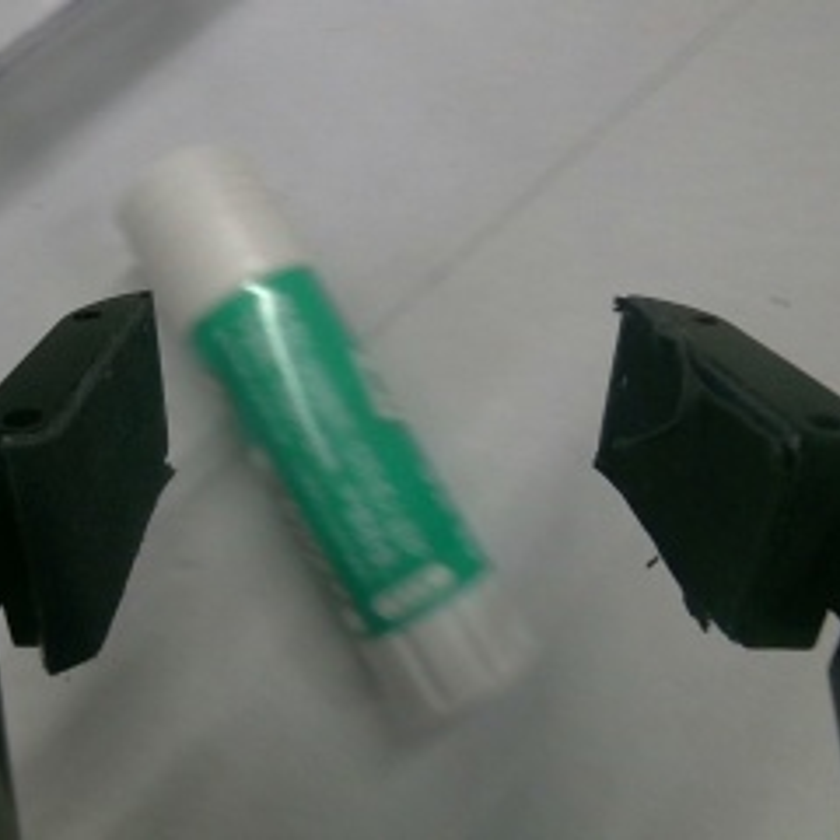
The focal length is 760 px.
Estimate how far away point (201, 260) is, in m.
0.122
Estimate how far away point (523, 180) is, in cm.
15.7
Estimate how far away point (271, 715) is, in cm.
12.8
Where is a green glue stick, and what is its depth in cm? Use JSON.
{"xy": [435, 624], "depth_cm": 11.2}
